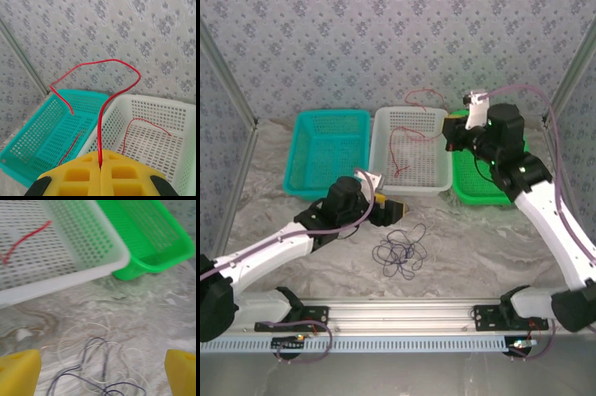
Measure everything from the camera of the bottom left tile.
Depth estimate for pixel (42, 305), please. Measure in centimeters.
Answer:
It's 27.9 centimeters away.
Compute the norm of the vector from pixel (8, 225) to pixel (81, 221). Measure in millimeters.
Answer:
~146 millimeters
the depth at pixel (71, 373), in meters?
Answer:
Close to 0.247 meters.
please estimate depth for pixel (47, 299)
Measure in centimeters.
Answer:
28.6 centimeters from the camera.
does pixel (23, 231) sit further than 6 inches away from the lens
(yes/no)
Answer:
Yes.
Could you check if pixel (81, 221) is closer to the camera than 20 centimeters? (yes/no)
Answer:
No.
